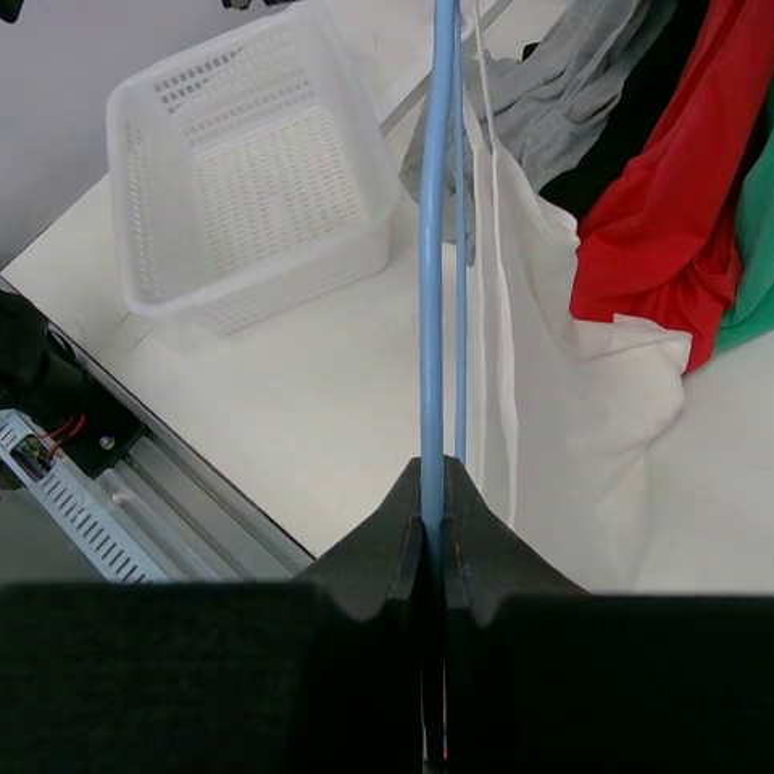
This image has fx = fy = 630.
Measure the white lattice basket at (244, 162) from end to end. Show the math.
Real size ~ 26.1 cm
Opposite edges: (116, 230), (375, 122)
Size in pixels = sqrt((375 - 116)**2 + (230 - 122)**2) = 281 px
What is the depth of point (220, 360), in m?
0.63
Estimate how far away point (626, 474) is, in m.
0.49
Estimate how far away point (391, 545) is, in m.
0.09
